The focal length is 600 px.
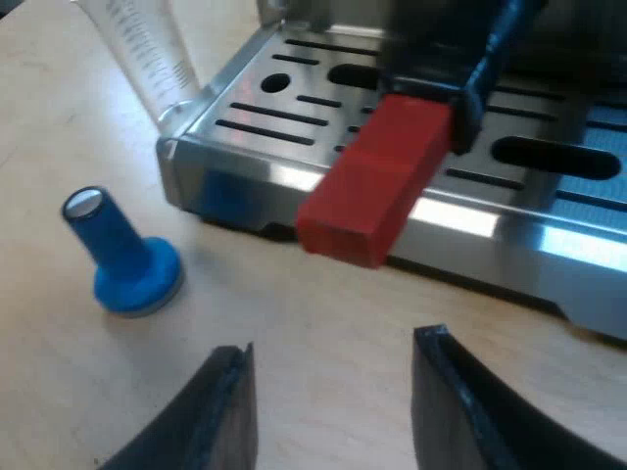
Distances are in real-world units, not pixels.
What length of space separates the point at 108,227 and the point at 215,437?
0.240 m

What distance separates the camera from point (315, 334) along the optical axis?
308mm

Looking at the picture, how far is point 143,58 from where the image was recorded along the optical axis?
38.5 cm

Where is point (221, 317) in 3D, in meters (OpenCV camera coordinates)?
(-0.055, 0.039, 0.327)

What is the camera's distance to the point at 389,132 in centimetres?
15.4

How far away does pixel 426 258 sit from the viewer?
286 mm

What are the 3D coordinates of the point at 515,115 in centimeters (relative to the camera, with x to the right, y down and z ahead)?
(9.6, -6.5, 30.0)

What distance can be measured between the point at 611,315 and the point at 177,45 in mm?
309

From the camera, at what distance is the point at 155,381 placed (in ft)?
1.018

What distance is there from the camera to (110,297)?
0.334m

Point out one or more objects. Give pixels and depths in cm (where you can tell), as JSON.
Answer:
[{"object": "measuring glass", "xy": [147, 53]}, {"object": "blue tamper", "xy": [121, 256], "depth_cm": 32.0}]

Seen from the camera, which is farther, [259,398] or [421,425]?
[259,398]

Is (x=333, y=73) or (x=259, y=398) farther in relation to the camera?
(x=333, y=73)

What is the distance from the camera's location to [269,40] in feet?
1.272

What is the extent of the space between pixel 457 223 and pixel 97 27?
0.833ft

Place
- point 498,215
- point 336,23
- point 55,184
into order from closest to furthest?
point 498,215, point 336,23, point 55,184

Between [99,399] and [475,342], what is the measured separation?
192 millimetres

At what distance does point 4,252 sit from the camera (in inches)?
15.71
